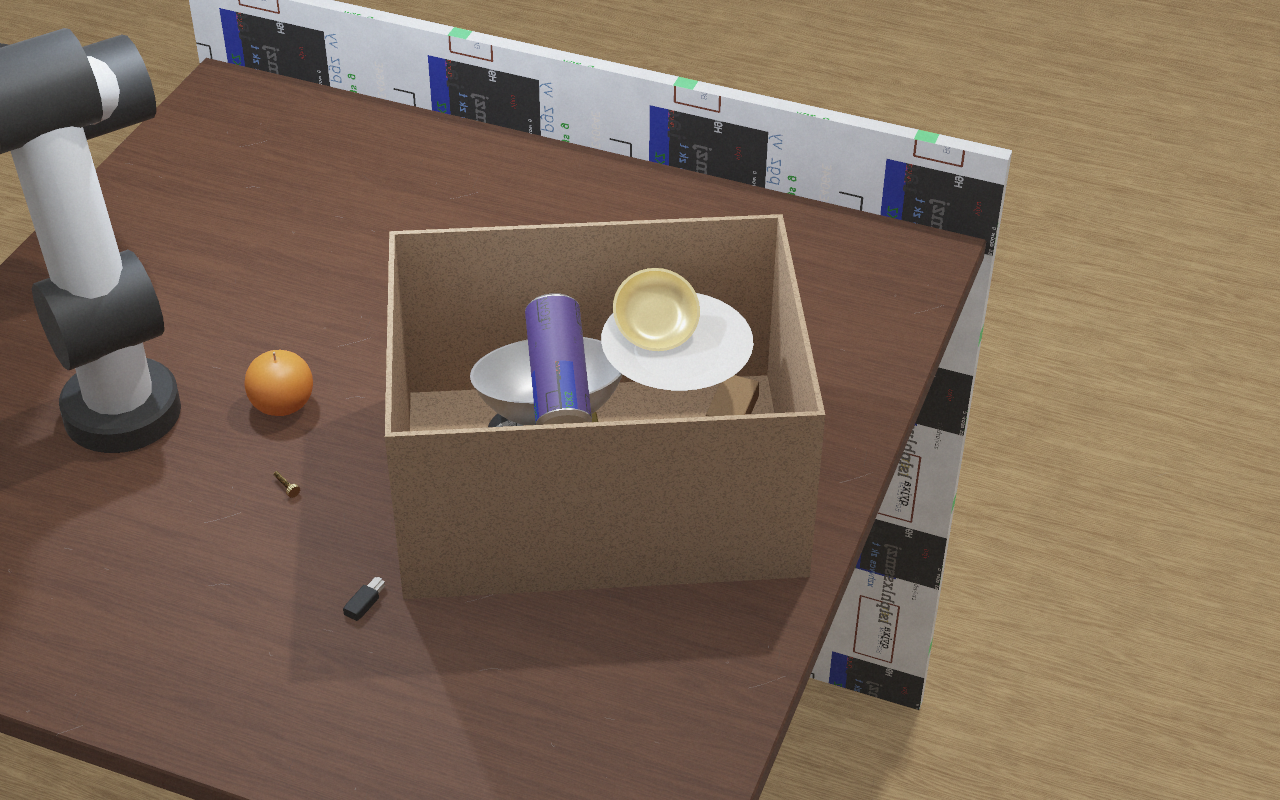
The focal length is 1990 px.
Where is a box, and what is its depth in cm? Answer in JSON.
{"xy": [734, 397], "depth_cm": 203.6}
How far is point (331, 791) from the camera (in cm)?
177.2
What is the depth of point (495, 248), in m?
2.027
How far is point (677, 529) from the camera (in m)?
1.902
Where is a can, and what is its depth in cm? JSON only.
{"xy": [557, 360], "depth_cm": 186.9}
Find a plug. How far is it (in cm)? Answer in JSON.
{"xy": [363, 599], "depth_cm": 192.2}
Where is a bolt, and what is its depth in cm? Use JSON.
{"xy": [291, 488], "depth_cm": 203.0}
